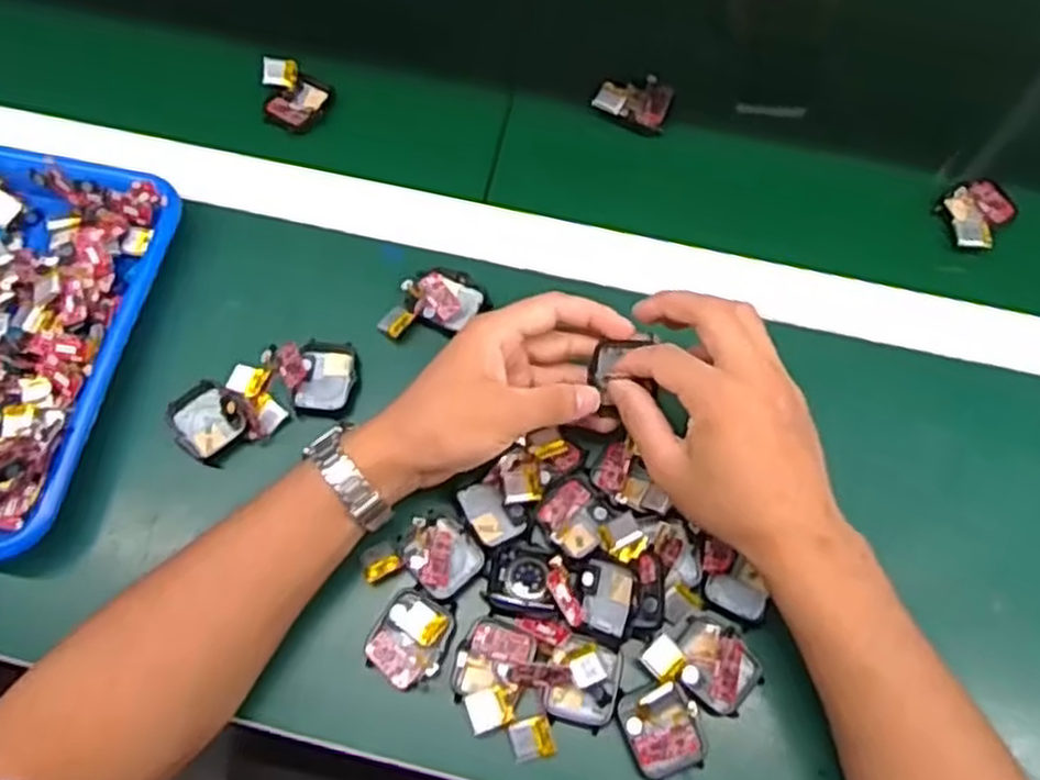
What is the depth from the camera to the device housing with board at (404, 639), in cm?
45.3
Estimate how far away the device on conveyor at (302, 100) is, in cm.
58.7
